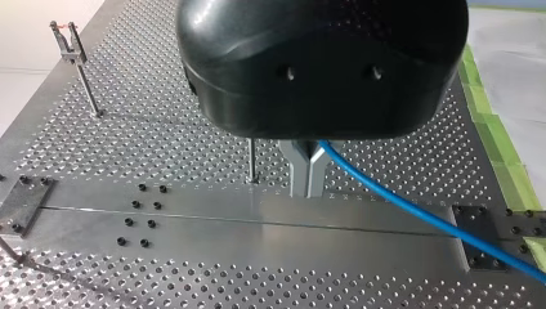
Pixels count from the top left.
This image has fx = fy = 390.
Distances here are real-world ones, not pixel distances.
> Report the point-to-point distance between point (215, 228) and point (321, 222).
5.7 inches
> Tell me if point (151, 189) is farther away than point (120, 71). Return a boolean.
false
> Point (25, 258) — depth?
19.4 inches
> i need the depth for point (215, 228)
20.9 inches
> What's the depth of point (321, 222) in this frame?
21.3 inches
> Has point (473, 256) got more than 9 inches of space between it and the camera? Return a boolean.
true
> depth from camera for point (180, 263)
19.5 inches
